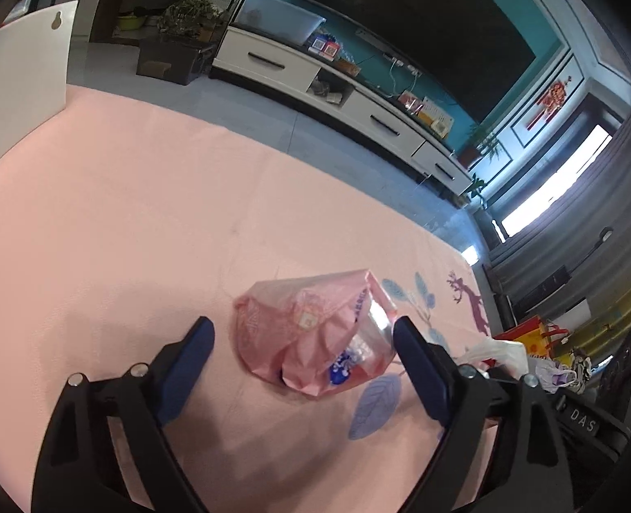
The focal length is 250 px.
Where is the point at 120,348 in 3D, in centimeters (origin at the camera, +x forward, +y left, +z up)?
(8.5, 9.0, -4.4)

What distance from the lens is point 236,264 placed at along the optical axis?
14.5cm

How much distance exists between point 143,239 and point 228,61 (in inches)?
60.23

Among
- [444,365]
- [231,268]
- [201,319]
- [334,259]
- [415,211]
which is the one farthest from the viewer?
[415,211]

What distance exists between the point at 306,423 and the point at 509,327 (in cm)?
186.7

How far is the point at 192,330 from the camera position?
9.2cm

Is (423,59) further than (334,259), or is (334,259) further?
(423,59)

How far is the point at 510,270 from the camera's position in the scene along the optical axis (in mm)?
1666

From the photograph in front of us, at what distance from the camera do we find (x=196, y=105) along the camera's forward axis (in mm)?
943

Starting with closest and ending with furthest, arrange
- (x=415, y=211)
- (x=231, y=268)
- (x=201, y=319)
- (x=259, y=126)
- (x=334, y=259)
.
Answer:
(x=201, y=319)
(x=231, y=268)
(x=334, y=259)
(x=259, y=126)
(x=415, y=211)

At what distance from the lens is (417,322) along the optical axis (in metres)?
0.204

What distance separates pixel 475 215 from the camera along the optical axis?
2.279 metres

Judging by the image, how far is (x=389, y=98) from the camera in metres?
1.344

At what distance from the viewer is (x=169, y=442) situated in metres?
0.074

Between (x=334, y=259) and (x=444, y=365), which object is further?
(x=334, y=259)

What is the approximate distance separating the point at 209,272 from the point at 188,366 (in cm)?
6.4

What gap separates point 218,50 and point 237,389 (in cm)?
163.2

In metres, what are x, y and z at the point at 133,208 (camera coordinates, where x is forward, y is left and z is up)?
(0.124, 0.113, 0.030)

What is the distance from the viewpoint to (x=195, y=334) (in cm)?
8.9

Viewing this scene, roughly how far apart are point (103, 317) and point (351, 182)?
1.208 m

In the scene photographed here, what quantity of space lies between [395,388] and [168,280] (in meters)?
0.162

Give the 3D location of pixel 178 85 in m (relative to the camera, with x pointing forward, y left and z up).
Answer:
(0.969, 0.728, 0.923)

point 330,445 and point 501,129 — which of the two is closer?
point 330,445
